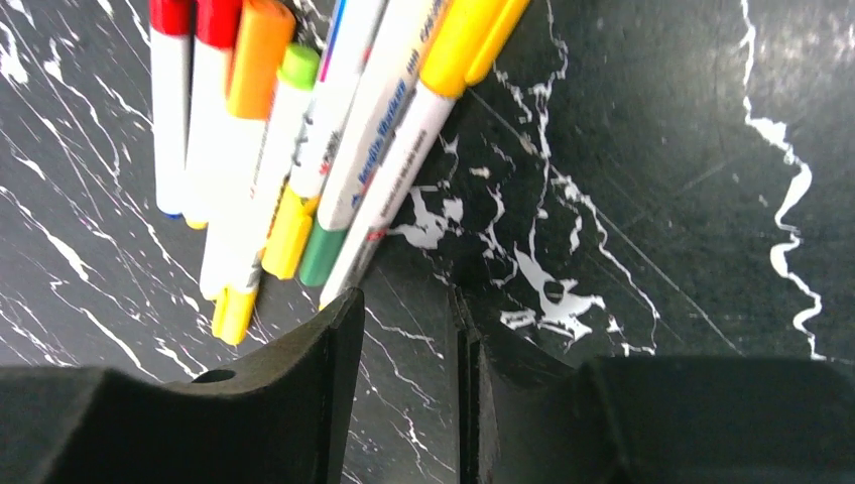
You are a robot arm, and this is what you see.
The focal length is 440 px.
Operator: How far is the pen at (479, 22) laterally from where the fingertips are (cm)? Just the number. Count right as positive.
Robot: +1.9
Operator: Along the direction of approach, how far does the pen at (479, 22) lie ahead of the tips (cm)? Just the number.
Robot: 0.8
